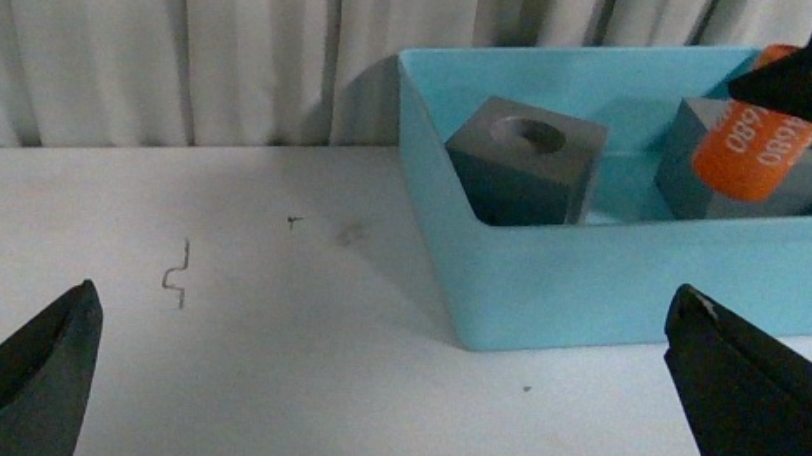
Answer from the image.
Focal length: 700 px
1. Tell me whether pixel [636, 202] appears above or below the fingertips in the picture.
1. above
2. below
1
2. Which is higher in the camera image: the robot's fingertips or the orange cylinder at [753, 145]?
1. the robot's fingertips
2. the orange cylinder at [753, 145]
2
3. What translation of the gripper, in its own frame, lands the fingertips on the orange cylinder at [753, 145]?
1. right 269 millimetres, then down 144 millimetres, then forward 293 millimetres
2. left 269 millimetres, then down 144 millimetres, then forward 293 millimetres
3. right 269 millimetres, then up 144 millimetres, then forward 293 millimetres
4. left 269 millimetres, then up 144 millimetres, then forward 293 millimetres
1
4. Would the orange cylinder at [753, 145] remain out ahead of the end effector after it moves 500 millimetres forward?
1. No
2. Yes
1
